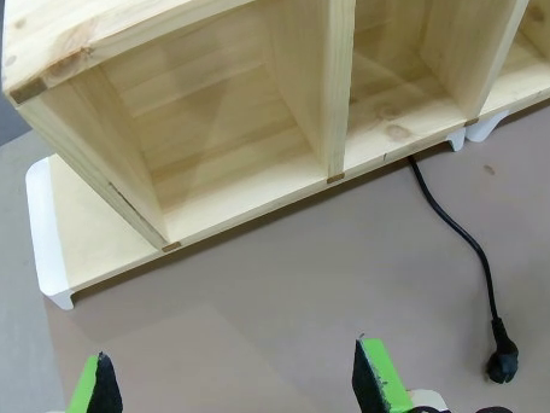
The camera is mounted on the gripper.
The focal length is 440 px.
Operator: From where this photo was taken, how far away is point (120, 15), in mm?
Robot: 221 mm from the camera.
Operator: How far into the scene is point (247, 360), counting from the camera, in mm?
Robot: Looks like 466 mm.
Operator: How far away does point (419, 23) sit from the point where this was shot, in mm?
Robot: Around 512 mm.
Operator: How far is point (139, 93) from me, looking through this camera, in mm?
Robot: Somewhere near 511 mm.
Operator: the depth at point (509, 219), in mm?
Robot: It's 491 mm away.
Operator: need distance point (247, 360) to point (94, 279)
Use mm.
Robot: Around 200 mm.
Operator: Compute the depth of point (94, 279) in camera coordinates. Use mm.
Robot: I'd estimate 473 mm.
